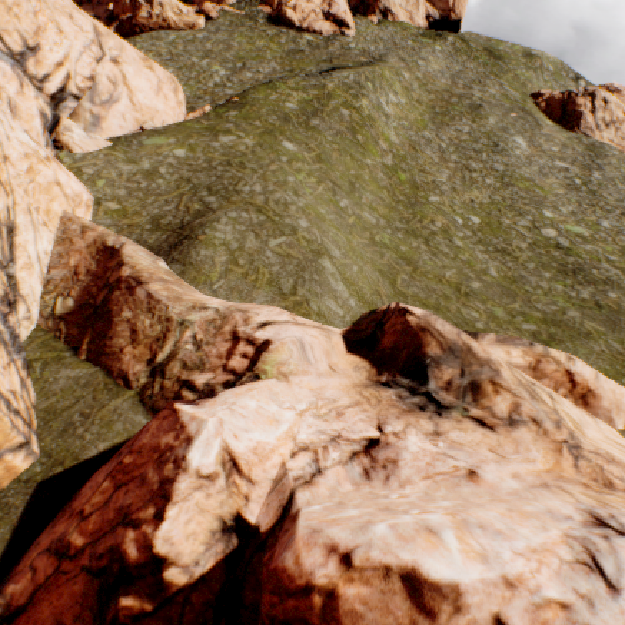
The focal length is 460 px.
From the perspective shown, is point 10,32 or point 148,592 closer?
point 148,592

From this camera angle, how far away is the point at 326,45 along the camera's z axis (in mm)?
62052

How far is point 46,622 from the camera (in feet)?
32.3

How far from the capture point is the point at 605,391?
17649 mm

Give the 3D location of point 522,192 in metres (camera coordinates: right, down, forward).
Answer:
(18.09, -10.35, 37.07)

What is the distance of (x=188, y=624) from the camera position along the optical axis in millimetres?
8933

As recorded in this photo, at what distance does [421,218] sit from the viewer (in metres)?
31.4

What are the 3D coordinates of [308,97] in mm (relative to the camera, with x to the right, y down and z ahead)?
(-260, -18021, 37665)

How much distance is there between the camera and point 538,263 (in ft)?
95.3

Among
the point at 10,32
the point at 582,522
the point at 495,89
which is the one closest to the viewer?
the point at 582,522

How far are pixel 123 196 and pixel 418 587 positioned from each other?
76.0 ft

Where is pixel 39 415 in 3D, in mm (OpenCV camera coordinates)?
(-8466, 3173, 15610)

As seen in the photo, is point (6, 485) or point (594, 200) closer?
point (6, 485)

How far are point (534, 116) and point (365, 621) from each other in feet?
199

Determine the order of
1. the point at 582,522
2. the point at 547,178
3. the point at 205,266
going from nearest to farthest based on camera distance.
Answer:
the point at 582,522, the point at 205,266, the point at 547,178

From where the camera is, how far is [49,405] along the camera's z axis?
624 inches

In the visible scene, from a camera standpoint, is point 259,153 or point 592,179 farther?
point 592,179

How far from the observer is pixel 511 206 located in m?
35.1

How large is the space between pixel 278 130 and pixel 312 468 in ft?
86.3

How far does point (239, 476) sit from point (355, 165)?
26834 millimetres

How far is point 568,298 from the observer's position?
25.9 m

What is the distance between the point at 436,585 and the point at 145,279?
1480 centimetres

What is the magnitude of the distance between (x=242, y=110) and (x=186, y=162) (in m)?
9.62
